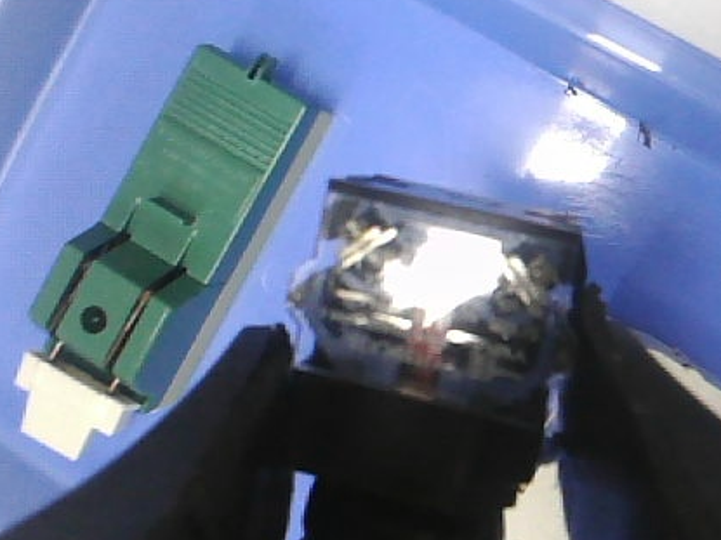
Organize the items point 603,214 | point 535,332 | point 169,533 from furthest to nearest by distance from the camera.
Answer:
point 603,214 > point 535,332 > point 169,533

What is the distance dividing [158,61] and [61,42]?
0.037m

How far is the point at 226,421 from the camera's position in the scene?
95 millimetres

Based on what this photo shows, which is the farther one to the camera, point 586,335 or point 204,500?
point 586,335

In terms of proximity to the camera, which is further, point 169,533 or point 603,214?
point 603,214

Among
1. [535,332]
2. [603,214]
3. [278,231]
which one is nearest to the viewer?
[535,332]

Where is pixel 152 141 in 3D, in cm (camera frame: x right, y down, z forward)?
(-6.7, -4.2, 28.1)

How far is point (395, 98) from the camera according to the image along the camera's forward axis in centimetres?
29.1

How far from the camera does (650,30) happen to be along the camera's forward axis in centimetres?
24.4

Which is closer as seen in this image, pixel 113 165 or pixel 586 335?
pixel 586 335

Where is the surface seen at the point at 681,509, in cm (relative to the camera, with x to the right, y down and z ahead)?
(2.8, 2.1, 7.5)

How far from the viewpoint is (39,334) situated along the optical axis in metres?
0.328

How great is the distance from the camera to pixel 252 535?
0.335ft

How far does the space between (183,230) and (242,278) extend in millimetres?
34

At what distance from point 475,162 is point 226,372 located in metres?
0.193

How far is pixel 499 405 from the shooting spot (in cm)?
10.8

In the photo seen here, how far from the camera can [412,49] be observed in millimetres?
288

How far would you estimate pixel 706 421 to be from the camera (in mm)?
90

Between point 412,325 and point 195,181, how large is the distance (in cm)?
18.1

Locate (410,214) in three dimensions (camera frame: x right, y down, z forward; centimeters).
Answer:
(0.7, -0.7, 11.3)

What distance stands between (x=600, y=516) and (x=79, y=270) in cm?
20.8

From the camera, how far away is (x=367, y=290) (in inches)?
4.47

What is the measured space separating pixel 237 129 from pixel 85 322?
0.245 ft
